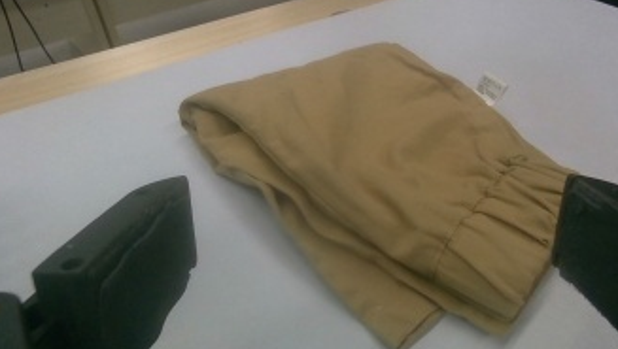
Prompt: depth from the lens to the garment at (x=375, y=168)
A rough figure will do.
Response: 9 in

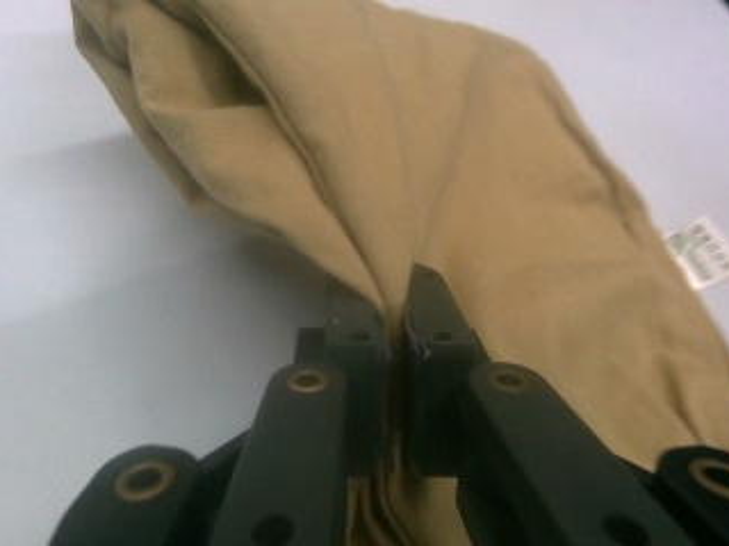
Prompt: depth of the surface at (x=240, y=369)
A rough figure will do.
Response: 5 in

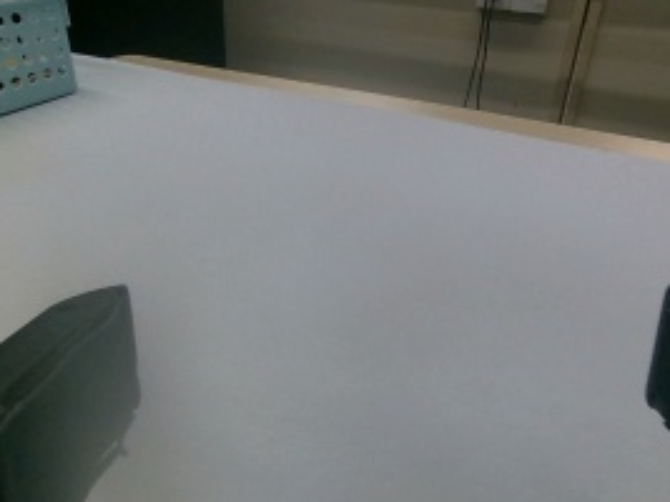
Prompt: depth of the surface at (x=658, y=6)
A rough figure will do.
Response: 49 in

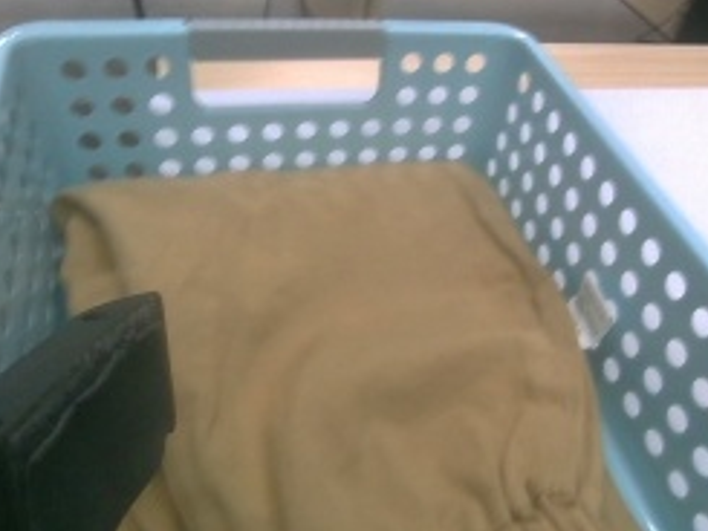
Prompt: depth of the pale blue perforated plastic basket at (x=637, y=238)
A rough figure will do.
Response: 8 in

